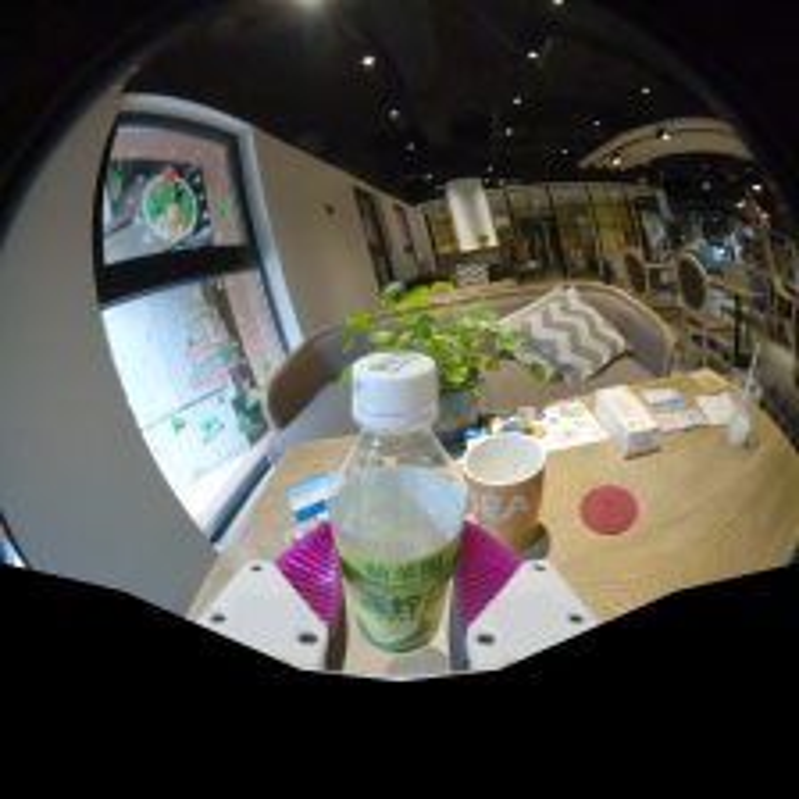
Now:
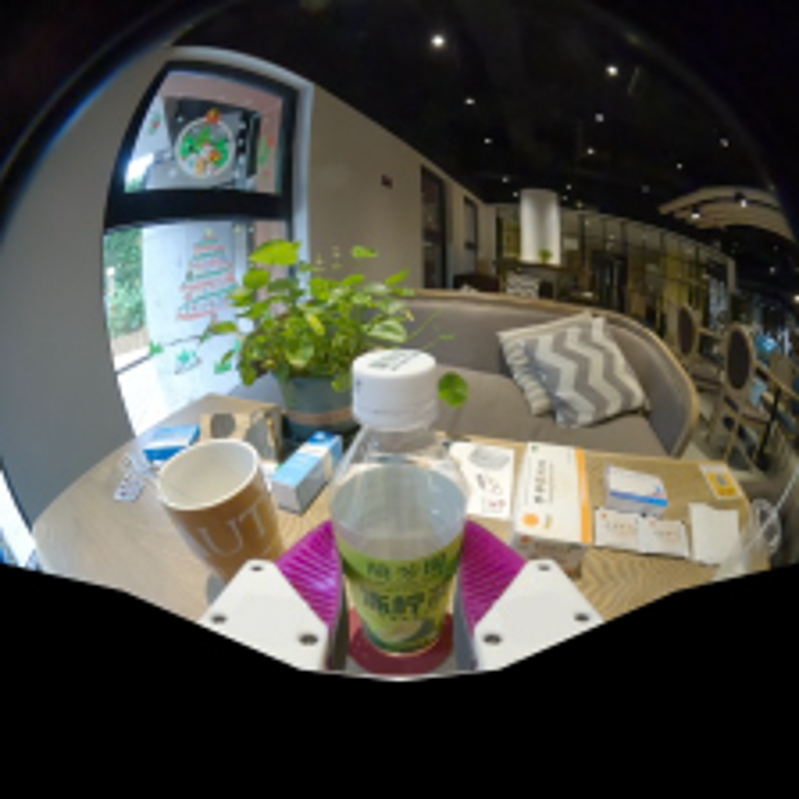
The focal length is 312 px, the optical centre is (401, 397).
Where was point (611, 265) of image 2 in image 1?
[540, 228]
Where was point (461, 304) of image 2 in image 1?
[452, 308]
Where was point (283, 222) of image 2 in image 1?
[256, 271]
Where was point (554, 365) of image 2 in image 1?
[550, 338]
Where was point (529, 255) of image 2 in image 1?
[468, 243]
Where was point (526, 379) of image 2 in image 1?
[529, 356]
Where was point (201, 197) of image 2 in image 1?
[180, 260]
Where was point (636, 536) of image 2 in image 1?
[676, 421]
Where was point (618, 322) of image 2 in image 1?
[586, 288]
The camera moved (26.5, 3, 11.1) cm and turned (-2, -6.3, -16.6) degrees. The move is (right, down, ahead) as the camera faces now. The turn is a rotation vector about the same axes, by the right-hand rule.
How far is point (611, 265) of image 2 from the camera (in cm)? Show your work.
Match in image 1: (540, 228)
Lens distortion: too large to triangulate
Estimated depth ~ 439.9 cm
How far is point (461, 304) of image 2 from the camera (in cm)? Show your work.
Match in image 1: (452, 308)
Lens distortion: small
Without the rotation = (452, 308) rotated by (2, 6.3, 16.6) degrees = (514, 318)
Disparity in x = 514 - 461 = 53 px
Pixels from centre = 514 - 401 = 113 px
Depth = (focal length * move right - pixels from centre * move ahead) / disparity = (312 * 26.5 - 113 * 11.1) / 53 = (8268 - 1254.3) / 53 = 7013.7 / 53 = 132.3 cm
